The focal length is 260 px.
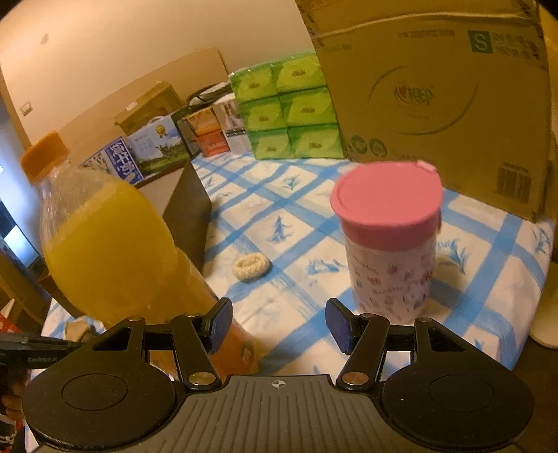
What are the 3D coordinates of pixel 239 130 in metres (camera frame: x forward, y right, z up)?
(0.701, -0.114, 0.319)

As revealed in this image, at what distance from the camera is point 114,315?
0.13m

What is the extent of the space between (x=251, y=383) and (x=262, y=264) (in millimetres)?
288

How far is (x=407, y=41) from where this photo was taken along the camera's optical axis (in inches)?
9.42

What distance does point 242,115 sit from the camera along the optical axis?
2.024 feet

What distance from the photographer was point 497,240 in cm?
24.6

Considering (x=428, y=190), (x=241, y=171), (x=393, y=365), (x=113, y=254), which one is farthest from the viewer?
(x=241, y=171)

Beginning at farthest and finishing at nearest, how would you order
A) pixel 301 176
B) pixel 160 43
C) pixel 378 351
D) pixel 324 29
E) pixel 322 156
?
pixel 160 43 → pixel 322 156 → pixel 301 176 → pixel 324 29 → pixel 378 351

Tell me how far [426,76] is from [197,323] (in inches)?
14.96

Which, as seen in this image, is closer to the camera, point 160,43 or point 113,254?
point 113,254

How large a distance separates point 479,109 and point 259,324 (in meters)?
0.39

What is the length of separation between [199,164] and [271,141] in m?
0.33

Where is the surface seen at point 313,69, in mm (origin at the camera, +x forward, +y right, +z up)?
(440, 69, 346)

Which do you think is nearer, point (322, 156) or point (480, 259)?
point (480, 259)

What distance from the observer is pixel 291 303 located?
11.97 inches

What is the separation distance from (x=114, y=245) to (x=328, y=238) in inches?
11.53

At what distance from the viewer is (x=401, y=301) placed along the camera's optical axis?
8.30 inches

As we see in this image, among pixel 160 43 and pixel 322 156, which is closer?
pixel 322 156

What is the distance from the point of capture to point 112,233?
0.12 meters

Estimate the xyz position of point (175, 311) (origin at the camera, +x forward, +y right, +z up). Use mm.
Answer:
(154, -67, -45)

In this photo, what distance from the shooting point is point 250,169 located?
64.4 centimetres

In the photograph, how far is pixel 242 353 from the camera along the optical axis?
0.728 feet

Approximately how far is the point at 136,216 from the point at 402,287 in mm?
203
